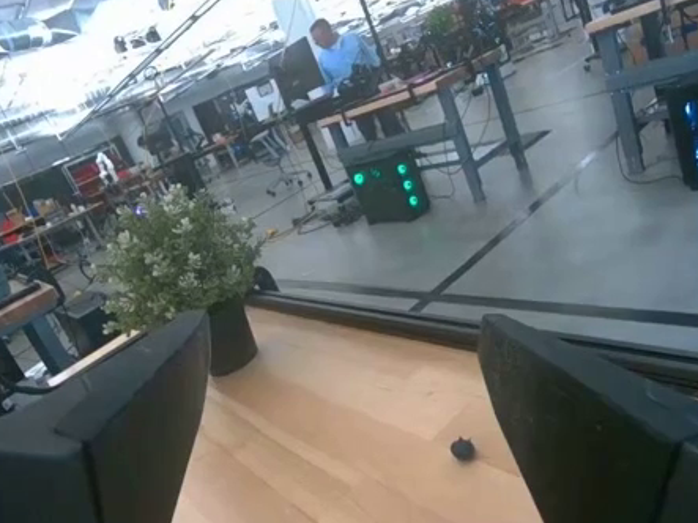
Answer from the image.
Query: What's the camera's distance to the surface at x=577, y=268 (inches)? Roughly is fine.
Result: 88 inches
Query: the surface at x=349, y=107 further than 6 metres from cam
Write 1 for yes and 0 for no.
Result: 0
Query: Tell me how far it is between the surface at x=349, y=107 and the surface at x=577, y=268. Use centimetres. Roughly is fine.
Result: 172 centimetres
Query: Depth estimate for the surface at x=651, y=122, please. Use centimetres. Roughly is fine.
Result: 251 centimetres
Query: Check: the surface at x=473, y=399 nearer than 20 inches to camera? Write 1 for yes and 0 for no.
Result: 1
